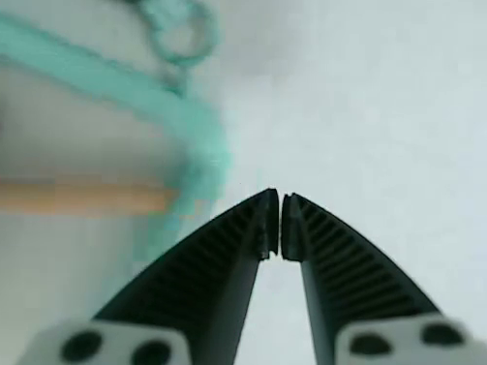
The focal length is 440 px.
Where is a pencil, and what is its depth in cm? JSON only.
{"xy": [76, 197], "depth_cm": 16.9}
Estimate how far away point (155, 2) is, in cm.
15.8
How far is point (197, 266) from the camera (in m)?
0.10
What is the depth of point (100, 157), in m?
0.17
